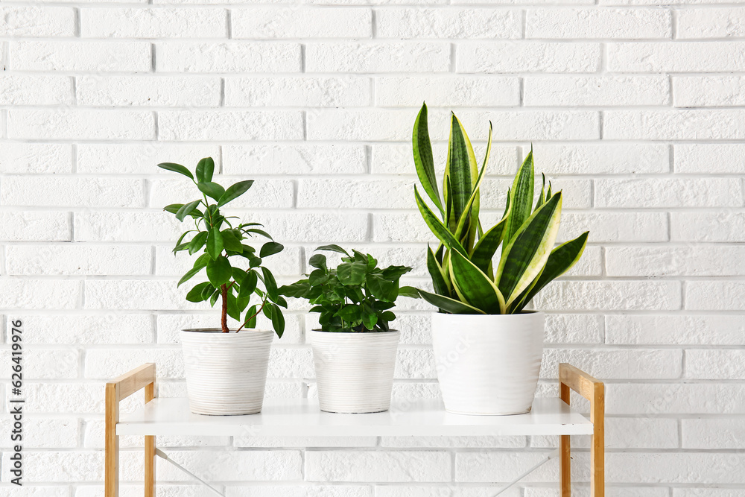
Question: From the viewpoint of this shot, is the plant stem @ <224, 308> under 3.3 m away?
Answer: Yes

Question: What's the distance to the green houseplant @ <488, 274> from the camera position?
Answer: 1.49 m

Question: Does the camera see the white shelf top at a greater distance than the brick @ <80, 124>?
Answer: No

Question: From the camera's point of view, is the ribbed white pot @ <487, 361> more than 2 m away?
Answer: No

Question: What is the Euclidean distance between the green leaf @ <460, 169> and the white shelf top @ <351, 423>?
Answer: 0.44 m

